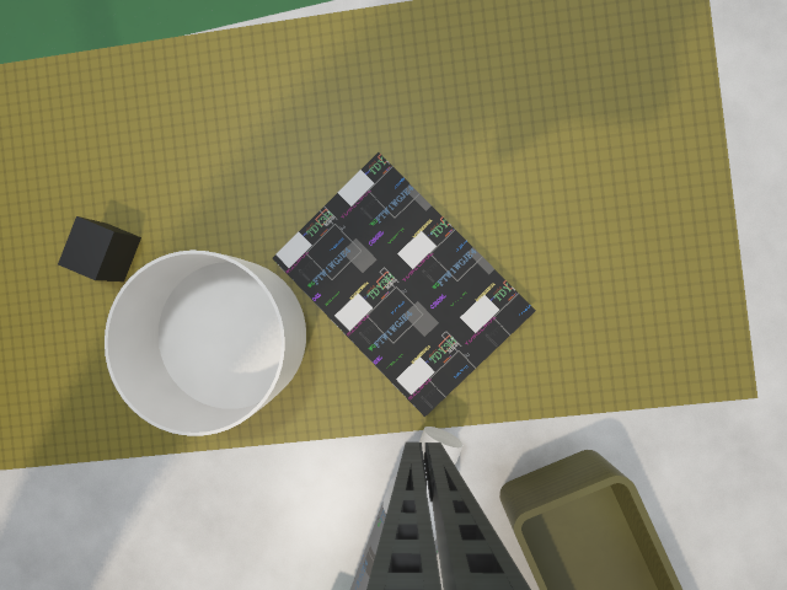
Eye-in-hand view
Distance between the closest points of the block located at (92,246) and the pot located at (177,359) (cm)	4.1
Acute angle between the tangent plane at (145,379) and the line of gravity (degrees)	1
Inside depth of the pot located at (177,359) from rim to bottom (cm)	5.0
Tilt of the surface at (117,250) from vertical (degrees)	0
